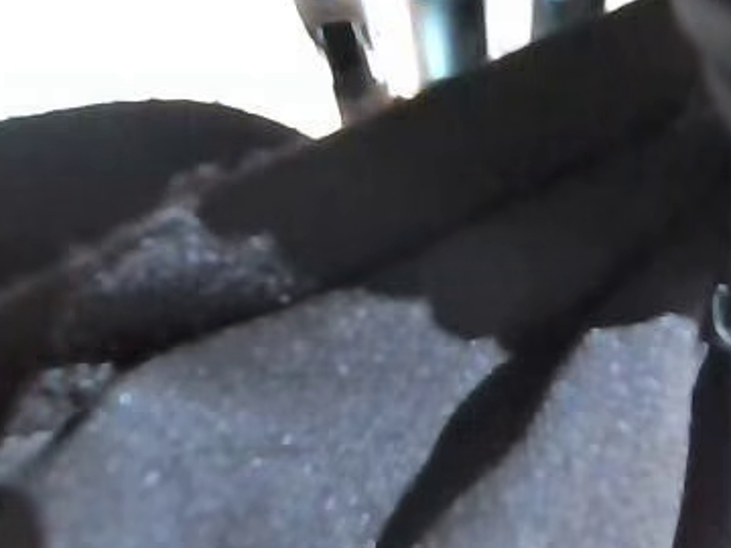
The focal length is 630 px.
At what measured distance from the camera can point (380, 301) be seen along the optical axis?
0.232ft

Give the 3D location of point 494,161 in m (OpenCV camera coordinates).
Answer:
(0.015, -0.013, 0.074)

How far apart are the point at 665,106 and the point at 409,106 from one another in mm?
34

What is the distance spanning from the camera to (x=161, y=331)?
69 millimetres

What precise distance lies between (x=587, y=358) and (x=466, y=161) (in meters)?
0.027

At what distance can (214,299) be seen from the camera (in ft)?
0.225

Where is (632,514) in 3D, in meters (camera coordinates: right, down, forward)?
(0.029, 0.026, 0.064)

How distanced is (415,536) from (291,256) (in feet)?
0.102

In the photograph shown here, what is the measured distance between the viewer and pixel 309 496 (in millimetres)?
62

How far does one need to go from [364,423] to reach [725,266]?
4.7 cm

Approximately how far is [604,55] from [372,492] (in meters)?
0.060

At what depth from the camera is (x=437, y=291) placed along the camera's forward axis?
0.235ft

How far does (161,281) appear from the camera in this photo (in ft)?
0.219

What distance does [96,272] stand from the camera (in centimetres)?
6.7

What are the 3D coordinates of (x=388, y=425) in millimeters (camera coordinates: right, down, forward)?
(2, 16, 65)

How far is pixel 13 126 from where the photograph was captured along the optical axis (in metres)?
0.097

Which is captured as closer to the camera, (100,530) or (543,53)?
(100,530)

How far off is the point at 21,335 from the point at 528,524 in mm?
53

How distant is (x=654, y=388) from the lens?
0.228 ft
